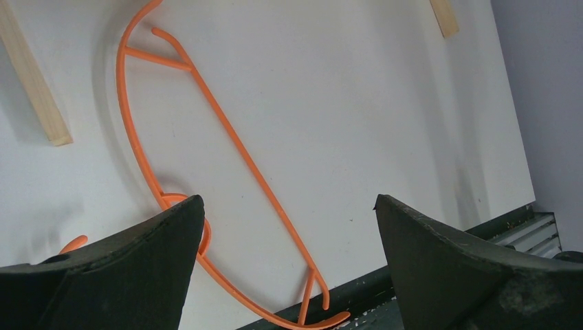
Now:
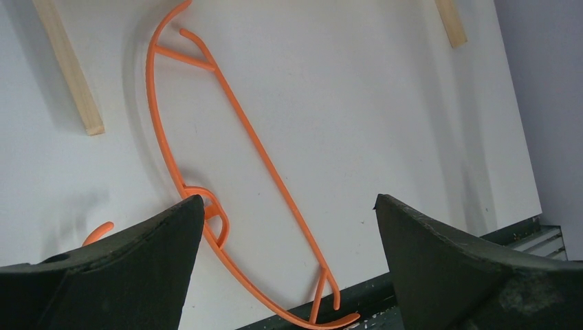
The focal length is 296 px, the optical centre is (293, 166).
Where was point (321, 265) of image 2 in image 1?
[309, 266]
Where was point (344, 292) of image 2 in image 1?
[334, 291]
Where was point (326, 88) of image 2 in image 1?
[310, 83]
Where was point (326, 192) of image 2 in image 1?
[312, 192]
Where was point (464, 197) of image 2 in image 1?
[456, 189]
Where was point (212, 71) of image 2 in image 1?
[188, 71]
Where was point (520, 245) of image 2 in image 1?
[514, 233]
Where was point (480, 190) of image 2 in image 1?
[472, 181]
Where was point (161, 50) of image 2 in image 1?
[132, 51]
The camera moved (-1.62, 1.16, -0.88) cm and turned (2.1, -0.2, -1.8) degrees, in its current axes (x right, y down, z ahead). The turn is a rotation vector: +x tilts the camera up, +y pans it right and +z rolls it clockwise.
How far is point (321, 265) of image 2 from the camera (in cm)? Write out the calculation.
In image 1: (309, 266)
Lens distortion: small
Corrected for the turn = (309, 266) rotated by (-2.1, 0.2, 1.8) degrees = (307, 279)
Shift in x = 307 - 321 = -14 px
Pixels from centre = 307 - 293 = 14 px
Depth = (focal length * move right - pixels from centre * move ahead) / shift = (296 * (-1.62) - 14 * (-0.88)) / (-14) = (-479.52 - (-12.32)) / (-14) = -467.2 / (-14) = 33.4 cm
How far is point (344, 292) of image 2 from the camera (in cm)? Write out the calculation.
In image 1: (334, 291)
Lens distortion: small
Corrected for the turn = (334, 291) rotated by (-2.1, 0.2, 1.8) degrees = (332, 305)
Shift in y = 305 - 292 = 13 px
Pixels from centre = 305 - 166 = 139 px
Depth = (focal length * move down - pixels from centre * move ahead) / shift = (296 * 1.16 - 139 * (-0.88)) / 13 = (343.36 - (-122.32)) / 13 = 465.68 / 13 = 35.8 cm
